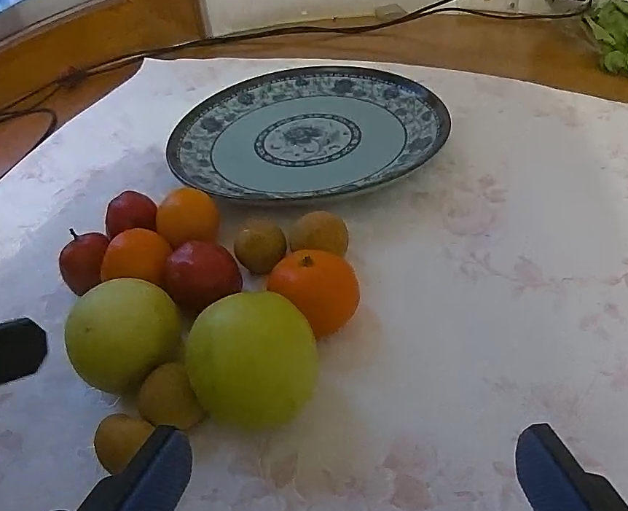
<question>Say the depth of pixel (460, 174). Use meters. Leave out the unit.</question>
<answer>0.249</answer>
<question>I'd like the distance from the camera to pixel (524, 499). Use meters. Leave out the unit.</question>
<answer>0.121</answer>
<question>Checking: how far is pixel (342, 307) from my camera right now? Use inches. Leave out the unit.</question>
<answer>6.5</answer>
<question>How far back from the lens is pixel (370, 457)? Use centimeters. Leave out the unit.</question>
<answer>14.1</answer>
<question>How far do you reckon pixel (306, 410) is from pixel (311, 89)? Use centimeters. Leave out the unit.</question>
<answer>25.2</answer>
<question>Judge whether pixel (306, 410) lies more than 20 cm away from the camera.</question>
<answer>No.</answer>
